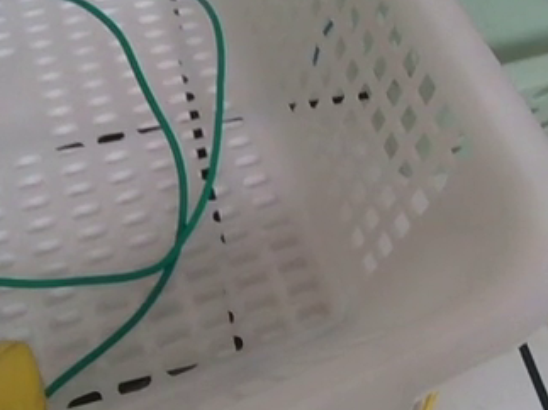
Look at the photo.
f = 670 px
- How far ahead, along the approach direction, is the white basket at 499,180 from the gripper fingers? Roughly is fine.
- Depth-wise, along the approach, the white basket at 499,180 lies in front of the fingers by 8 centimeters.
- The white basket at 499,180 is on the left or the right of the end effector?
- To reach the white basket at 499,180, the hand has to go right.
